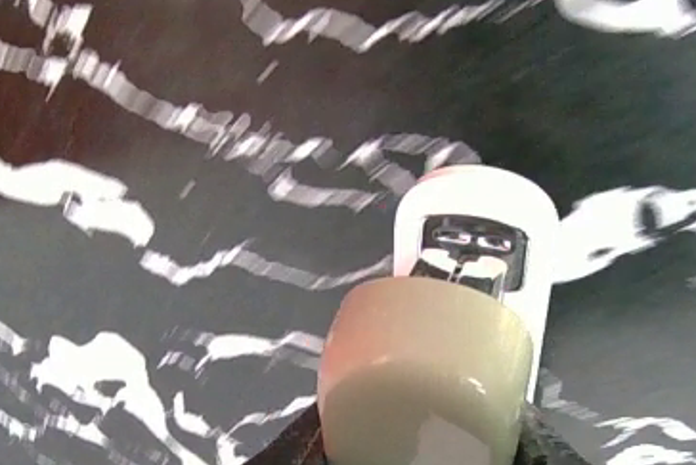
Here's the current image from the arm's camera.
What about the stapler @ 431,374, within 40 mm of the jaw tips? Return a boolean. false
